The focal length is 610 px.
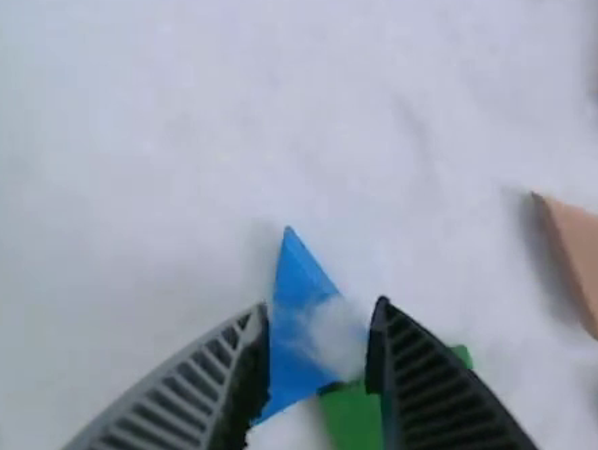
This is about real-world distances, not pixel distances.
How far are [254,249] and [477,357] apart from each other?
57 mm

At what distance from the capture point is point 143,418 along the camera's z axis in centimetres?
9.4

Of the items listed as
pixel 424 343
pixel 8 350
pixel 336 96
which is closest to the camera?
pixel 424 343

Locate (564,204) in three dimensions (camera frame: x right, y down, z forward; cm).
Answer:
(5.5, -0.4, 12.5)

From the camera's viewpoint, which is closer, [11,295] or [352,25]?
[352,25]

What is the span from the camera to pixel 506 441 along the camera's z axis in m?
0.089

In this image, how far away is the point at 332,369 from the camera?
0.140 m

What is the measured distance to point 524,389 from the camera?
5.53 inches

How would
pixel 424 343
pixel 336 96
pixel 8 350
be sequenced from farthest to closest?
pixel 8 350 → pixel 336 96 → pixel 424 343

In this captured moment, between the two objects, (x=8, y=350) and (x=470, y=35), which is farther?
(x=8, y=350)

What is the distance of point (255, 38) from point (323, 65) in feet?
0.052

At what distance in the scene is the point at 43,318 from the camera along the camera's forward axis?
15.1cm

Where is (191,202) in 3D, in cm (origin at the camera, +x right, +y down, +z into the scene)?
(-2.5, -0.5, 14.1)

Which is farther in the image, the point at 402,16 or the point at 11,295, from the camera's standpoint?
the point at 11,295

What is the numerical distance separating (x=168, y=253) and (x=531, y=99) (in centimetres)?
8.8

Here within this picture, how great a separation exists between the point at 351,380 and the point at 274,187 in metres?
0.048

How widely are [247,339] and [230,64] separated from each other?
61mm

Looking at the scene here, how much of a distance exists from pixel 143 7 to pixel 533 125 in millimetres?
88

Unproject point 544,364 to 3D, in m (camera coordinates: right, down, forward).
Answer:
(0.056, 0.032, 0.139)

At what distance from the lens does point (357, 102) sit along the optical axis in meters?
0.132

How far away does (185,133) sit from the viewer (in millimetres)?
138

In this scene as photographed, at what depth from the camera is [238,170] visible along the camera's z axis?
138 millimetres

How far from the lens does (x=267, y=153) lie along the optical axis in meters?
0.137
